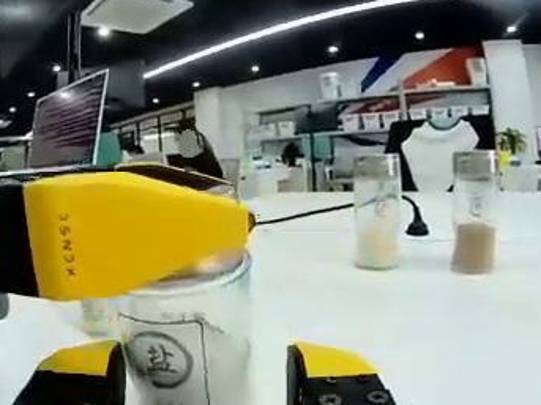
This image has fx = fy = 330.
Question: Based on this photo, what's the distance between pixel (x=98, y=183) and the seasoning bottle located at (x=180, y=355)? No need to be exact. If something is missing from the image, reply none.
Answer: 6 cm

